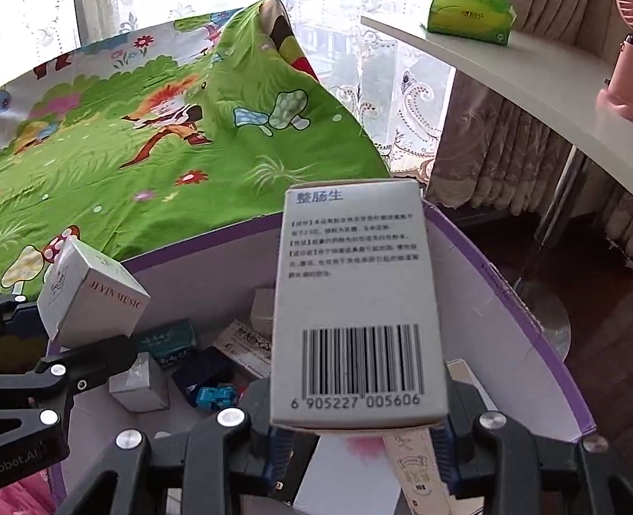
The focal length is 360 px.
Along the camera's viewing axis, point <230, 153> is 364 mm out.
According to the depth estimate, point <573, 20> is 595 mm from the camera.
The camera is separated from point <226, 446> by 70 mm.
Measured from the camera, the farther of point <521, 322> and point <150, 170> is point <150, 170>.
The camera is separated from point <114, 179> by 354 mm.
